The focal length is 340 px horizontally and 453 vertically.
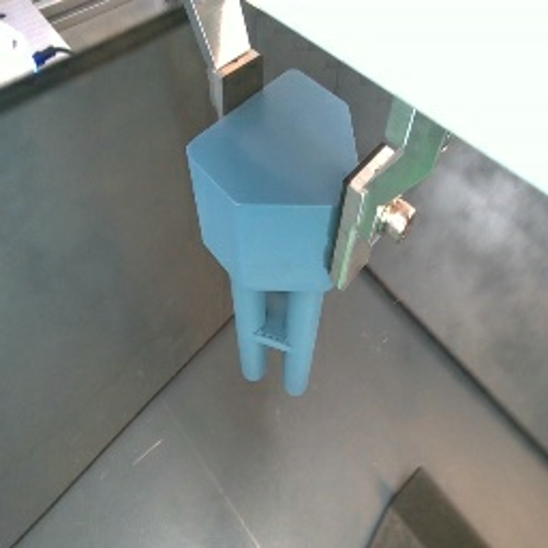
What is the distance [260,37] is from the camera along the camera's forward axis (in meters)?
0.345

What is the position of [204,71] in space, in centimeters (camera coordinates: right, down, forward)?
(-6.0, -14.5, 31.5)

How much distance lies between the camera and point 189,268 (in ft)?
1.071

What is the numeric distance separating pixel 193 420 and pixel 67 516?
4.57 inches

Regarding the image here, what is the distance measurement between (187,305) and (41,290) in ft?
0.397

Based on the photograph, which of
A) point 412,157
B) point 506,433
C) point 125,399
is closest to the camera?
point 412,157

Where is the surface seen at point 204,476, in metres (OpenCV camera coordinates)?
(-0.057, 0.136, 0.303)

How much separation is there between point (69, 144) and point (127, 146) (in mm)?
43

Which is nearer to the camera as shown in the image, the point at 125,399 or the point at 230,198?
the point at 230,198

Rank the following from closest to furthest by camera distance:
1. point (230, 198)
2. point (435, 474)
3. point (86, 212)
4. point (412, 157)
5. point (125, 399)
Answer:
1. point (412, 157)
2. point (230, 198)
3. point (86, 212)
4. point (125, 399)
5. point (435, 474)

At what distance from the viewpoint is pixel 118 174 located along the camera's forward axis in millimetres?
279

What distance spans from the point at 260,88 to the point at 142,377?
23.3 cm

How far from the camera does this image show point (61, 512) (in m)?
0.279

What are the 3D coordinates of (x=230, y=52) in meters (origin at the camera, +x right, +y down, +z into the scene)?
(-0.016, -0.072, 0.142)

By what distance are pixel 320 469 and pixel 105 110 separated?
11.91 inches

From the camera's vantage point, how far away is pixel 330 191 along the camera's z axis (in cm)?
12.5

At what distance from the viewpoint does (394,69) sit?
0.070 metres

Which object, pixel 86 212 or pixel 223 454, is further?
pixel 223 454

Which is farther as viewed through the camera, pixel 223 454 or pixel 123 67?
pixel 223 454

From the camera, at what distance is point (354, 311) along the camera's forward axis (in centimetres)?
39.1

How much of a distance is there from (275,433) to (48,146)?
0.265 metres

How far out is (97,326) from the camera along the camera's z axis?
28.1 centimetres

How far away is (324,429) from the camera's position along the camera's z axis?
33.2 cm
